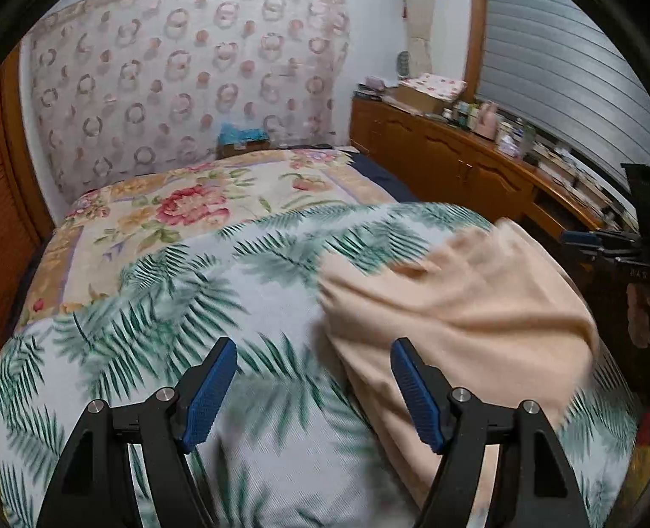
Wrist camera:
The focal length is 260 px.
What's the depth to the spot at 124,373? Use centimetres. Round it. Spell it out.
fourteen centimetres
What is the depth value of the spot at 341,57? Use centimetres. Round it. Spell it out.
one hundred fifty-three centimetres
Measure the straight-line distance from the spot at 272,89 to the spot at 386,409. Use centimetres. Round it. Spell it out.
one hundred ninety-five centimetres
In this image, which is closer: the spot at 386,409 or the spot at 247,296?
the spot at 386,409
